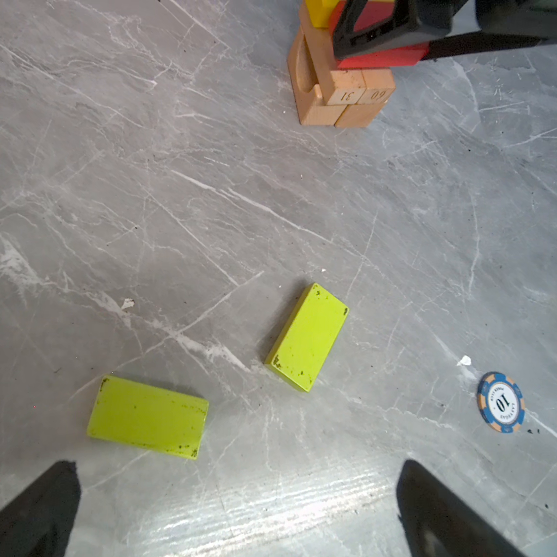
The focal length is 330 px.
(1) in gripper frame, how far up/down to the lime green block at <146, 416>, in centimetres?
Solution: down: 5.1 centimetres
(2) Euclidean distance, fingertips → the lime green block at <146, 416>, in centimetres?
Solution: roughly 10.1 centimetres
